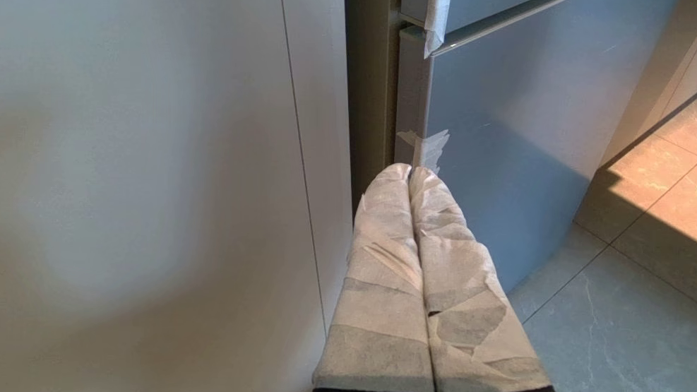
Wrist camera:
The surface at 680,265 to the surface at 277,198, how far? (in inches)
45.7
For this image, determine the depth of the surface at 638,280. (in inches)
45.0
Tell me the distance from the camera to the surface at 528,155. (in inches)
27.2
